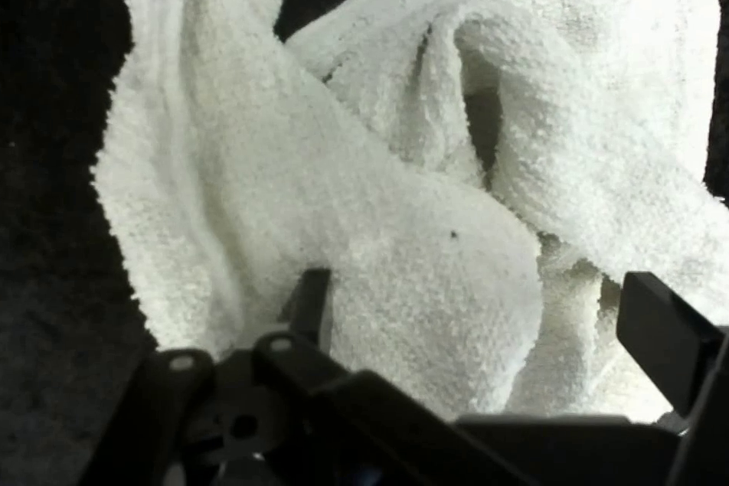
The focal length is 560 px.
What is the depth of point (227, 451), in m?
0.11
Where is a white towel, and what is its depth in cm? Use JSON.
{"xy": [289, 161], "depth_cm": 15.1}
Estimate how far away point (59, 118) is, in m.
0.16
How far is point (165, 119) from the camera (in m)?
0.15
